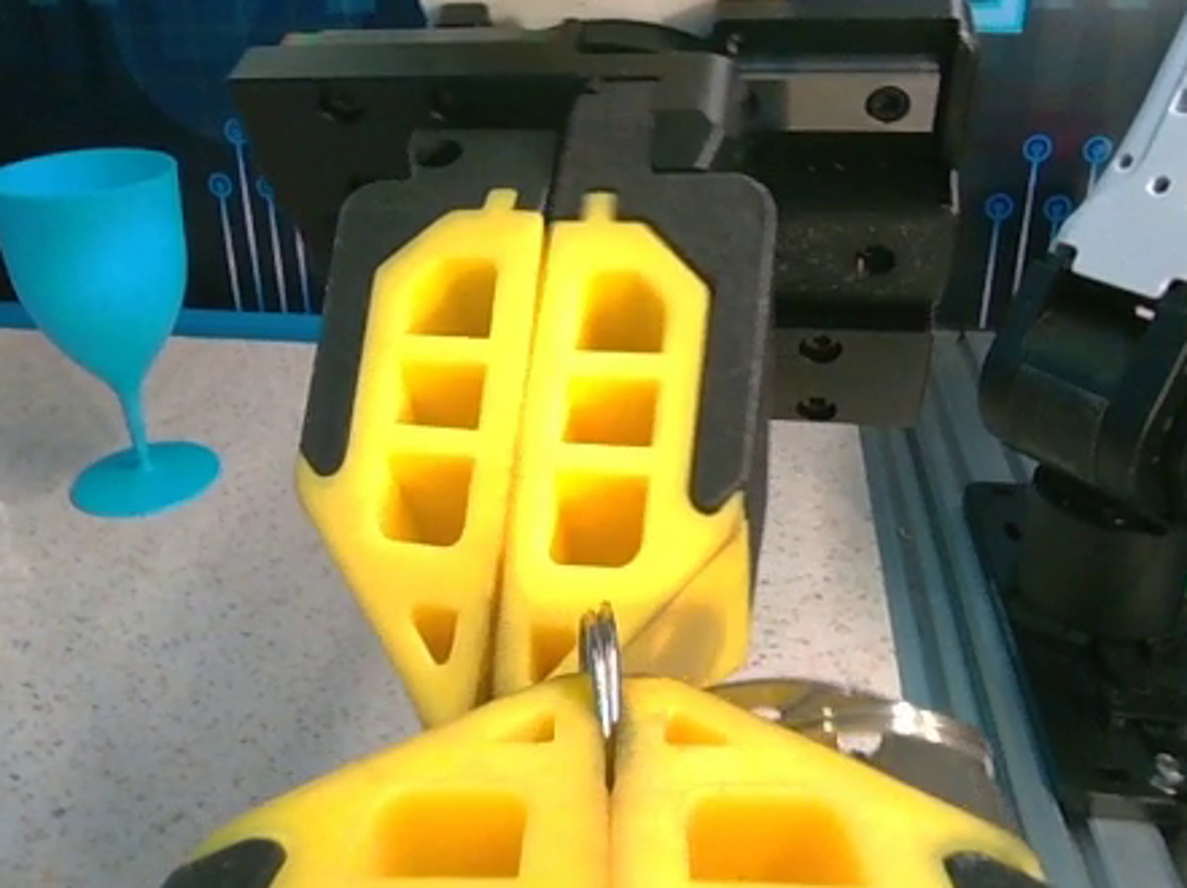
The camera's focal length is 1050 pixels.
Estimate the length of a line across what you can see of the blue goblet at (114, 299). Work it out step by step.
Real size ≈ 18.1 cm
Edge pixels: (72, 152), (173, 503)
Size in the image = √((173 - 72)² + (503 - 152)²) = 365 px
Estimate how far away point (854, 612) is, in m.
0.443
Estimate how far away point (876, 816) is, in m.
0.068
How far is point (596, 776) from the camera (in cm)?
7.3
